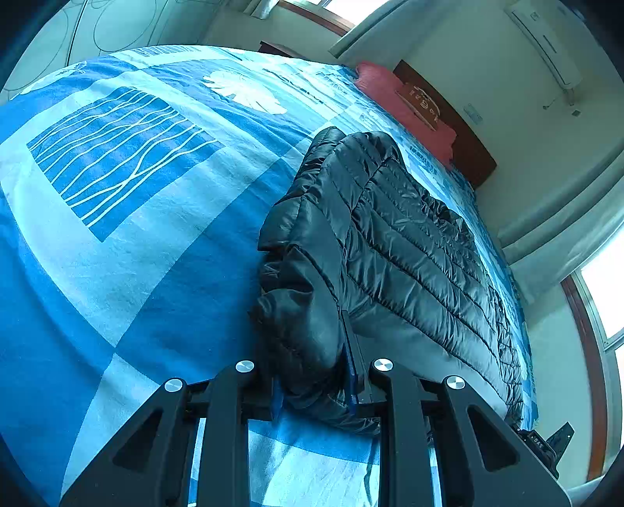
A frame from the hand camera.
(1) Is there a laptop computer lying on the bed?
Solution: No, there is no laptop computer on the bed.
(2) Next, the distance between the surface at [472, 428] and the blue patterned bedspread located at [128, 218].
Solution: 18.7 cm
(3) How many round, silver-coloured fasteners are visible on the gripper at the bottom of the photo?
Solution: Four fasteners.
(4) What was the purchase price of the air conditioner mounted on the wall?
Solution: The purchase price of the air conditioner cannot be determined from the photo.
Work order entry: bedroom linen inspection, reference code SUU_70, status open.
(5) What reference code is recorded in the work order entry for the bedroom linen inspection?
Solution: SUU_70
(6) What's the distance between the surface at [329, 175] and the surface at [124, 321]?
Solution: 15.7 cm
